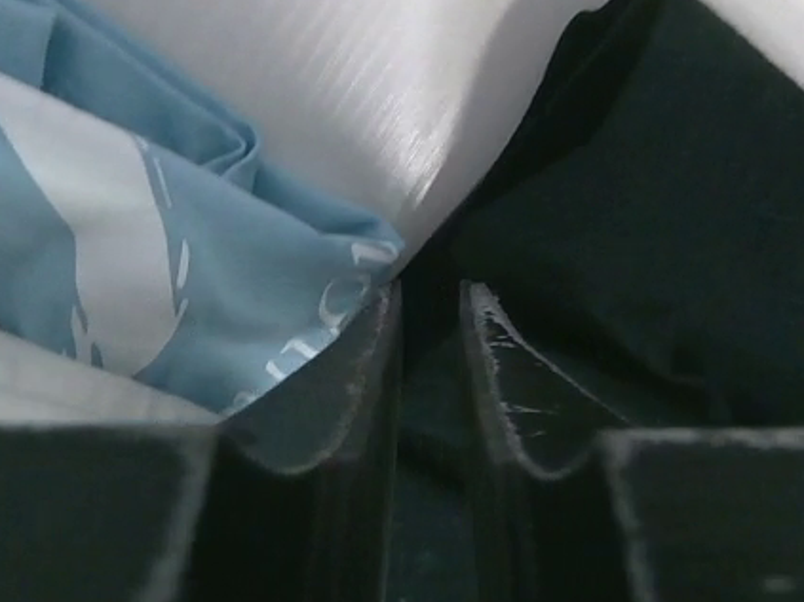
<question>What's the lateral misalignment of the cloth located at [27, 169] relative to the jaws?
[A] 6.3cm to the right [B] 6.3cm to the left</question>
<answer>B</answer>
